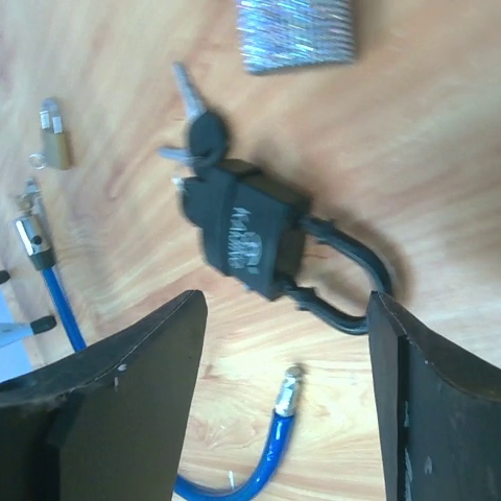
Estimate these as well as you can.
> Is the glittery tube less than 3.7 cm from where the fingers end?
nope
